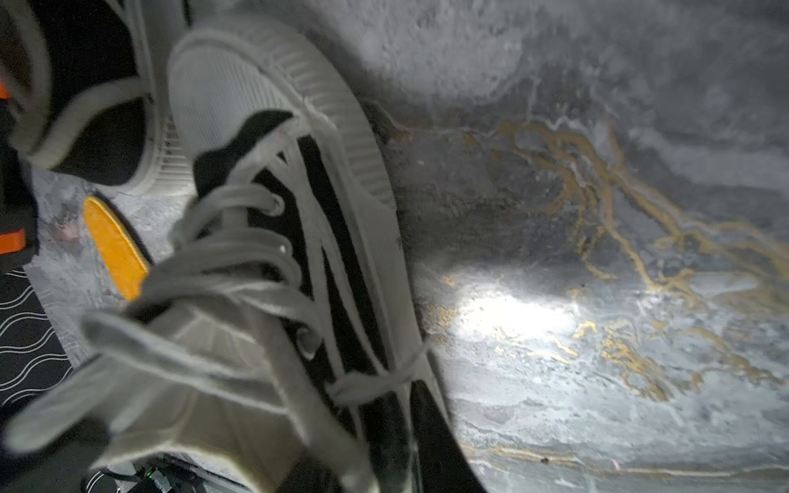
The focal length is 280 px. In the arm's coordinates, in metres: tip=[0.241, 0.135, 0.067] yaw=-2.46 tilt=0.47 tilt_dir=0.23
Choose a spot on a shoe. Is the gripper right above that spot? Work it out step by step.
Shoe: at (83, 81)
Where the gripper would land: (431, 314)
Offset right in the picture ≈ -0.160 m
Offset up in the picture ≈ 0.108 m
Picture right, in the arm's axes = (cos(yaw), sin(yaw)) = (cos(-2.46), sin(-2.46)) = (-0.777, -0.630)
Picture up, in the arm's axes = (-sin(yaw), cos(yaw)) = (0.630, -0.777)
Move = offset right * picture right + offset up * picture up = -0.160 * (-0.777, -0.630) + 0.108 * (0.630, -0.777) = (0.192, 0.017) m
Goal = tip + move = (0.241, 0.135) + (0.192, 0.017) = (0.433, 0.152) m
Length of the move = sqrt(0.192^2 + 0.017^2) = 0.193 m
Lined up (within 0.02 m)? 0.193 >= 0.02, so no
